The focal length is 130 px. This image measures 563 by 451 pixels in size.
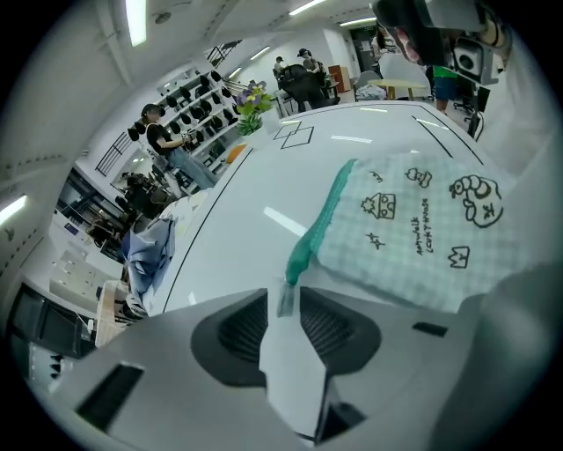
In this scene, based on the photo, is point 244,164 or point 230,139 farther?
point 230,139

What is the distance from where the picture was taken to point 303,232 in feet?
0.484

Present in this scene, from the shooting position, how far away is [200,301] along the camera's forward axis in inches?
5.81

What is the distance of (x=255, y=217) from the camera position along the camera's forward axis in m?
0.190

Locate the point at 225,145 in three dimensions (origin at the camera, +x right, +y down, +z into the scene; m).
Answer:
(-1.374, -1.912, 2.791)

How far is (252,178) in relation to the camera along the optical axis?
0.254 meters

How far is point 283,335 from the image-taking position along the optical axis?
0.325 feet

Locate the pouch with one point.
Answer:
(423,230)

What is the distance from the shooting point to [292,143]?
0.902 ft

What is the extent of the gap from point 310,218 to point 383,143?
19.0cm

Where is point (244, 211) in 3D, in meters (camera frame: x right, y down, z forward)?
(-0.061, -0.021, 0.207)

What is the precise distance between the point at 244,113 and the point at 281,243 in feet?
1.290

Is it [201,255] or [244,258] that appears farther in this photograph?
[201,255]

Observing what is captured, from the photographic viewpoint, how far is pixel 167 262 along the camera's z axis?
17.83 inches

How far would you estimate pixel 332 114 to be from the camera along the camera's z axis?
30.4 cm

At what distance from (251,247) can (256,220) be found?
4.0cm

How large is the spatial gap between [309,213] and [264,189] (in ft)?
0.319

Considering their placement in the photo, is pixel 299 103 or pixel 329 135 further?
pixel 299 103
